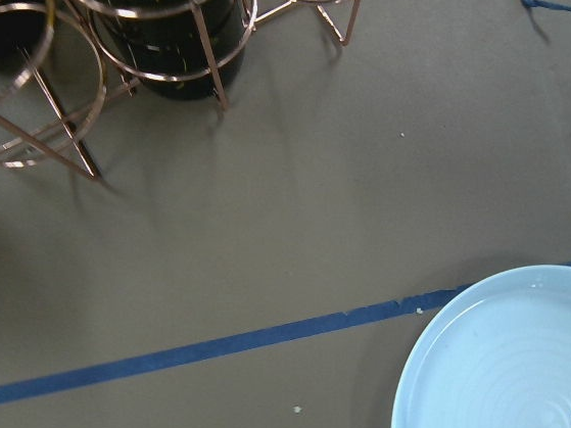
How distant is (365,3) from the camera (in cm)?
31.4

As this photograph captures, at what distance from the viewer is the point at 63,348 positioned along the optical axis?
0.886 feet

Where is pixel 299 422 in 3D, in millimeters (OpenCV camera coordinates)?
(8, 118, 267)

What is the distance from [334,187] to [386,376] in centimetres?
11.6

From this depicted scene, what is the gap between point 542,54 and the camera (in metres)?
0.312

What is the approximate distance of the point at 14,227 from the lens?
0.921 ft

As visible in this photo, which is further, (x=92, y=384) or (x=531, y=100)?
(x=531, y=100)

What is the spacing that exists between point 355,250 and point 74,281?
165 mm

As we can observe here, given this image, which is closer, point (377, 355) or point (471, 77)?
point (377, 355)

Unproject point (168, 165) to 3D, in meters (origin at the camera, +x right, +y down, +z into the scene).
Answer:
(-0.071, -0.029, 0.290)

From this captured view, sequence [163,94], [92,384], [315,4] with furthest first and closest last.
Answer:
1. [315,4]
2. [163,94]
3. [92,384]

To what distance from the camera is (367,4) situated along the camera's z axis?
314mm

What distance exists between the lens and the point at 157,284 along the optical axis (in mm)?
278

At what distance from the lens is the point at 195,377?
27.0cm

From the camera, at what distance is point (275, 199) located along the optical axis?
28.9 centimetres

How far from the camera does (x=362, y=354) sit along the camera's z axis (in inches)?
10.84

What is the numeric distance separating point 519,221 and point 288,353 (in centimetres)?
16.4

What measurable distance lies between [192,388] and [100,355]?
0.180 feet

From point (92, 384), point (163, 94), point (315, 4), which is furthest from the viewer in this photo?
point (315, 4)

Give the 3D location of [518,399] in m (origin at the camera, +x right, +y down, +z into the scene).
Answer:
(0.136, 0.109, 0.273)

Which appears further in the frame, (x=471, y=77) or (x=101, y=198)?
(x=471, y=77)

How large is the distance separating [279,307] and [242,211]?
0.061 meters

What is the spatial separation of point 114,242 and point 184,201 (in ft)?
0.152
